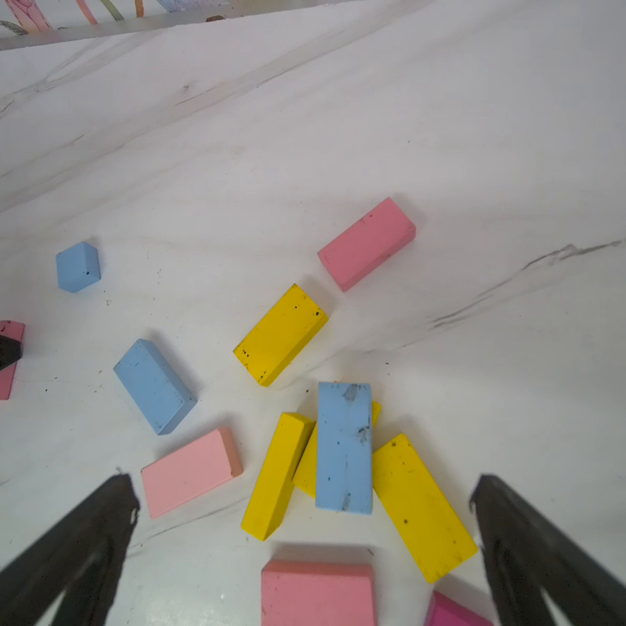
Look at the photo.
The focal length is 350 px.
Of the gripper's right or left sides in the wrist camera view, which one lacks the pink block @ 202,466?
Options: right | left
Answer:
right
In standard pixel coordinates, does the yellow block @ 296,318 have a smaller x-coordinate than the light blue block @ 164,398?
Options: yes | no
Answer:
no
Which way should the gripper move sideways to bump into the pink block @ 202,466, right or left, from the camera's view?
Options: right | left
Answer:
left
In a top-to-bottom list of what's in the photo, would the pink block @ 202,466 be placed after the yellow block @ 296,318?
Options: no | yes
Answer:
yes
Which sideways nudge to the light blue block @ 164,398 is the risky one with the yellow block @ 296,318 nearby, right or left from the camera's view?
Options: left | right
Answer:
right
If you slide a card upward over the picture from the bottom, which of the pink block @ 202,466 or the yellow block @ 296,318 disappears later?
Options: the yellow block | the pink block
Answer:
the yellow block
